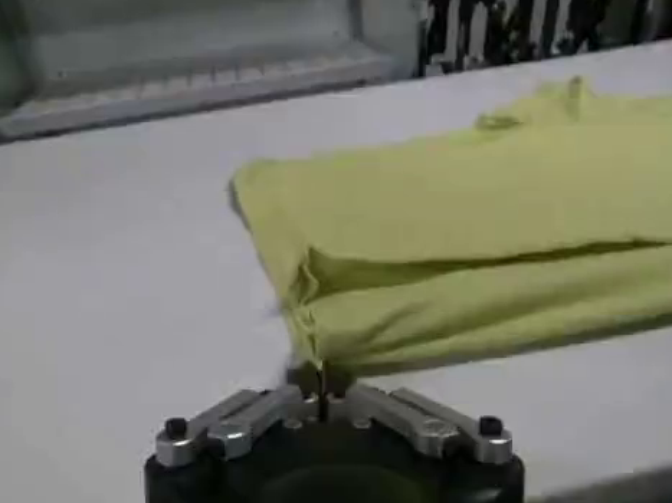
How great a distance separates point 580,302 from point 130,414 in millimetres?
245

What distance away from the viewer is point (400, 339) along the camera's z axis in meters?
0.247

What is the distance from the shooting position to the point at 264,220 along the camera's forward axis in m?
0.359

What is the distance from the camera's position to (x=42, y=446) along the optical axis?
0.666ft

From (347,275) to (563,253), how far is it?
5.46 inches

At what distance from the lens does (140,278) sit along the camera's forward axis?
31.7cm

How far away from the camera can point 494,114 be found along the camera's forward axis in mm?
516

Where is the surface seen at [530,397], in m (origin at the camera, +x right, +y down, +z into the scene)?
(0.088, 0.067, 0.225)

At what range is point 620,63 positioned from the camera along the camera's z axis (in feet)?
2.248

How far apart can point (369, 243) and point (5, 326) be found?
24.0cm

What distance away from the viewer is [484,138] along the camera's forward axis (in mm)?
479

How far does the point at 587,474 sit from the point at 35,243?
15.69 inches

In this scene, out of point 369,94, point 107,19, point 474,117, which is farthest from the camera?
point 107,19

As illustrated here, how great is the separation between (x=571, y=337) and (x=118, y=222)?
343 millimetres

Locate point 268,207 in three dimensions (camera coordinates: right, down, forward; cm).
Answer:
(-5.4, -3.4, 37.1)

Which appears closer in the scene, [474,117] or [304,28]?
[474,117]

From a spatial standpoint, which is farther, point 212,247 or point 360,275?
point 212,247

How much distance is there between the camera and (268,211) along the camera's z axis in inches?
14.45

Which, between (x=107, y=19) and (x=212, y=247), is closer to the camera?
(x=212, y=247)

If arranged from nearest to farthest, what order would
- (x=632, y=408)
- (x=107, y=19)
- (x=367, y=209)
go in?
(x=632, y=408) → (x=367, y=209) → (x=107, y=19)

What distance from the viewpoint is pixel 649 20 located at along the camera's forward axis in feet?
4.358

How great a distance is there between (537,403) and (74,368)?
9.26 inches

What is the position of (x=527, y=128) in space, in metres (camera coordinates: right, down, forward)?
(0.184, -0.119, 0.484)
